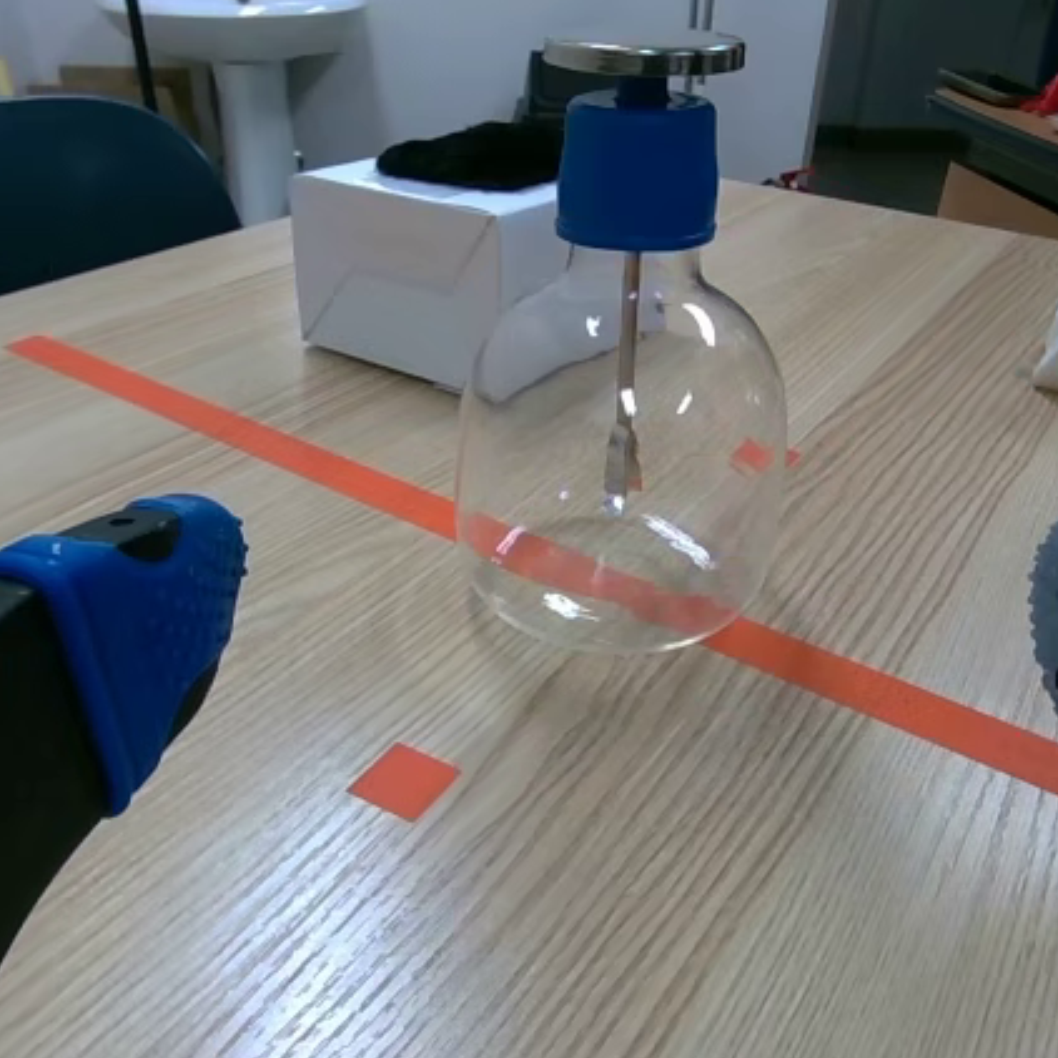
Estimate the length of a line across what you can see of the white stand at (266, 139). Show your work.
Real size: about 15.3 cm
Opposite edges: (223, 145), (291, 137)
Size in the image = sqrt((291 - 223)^2 + (145 - 137)^2) = 68 px
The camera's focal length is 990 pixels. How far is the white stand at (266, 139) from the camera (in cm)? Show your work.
Depth = focal length * real size / size in the image = 990 * 15.3 / 68 = 222.8 cm
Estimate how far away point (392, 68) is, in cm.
235.1
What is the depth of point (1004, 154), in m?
1.02
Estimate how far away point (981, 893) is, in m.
0.22
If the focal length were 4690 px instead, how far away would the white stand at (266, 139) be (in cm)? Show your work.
Depth = focal length * real size / size in the image = 4690 * 15.3 / 68 = 1055.2 cm
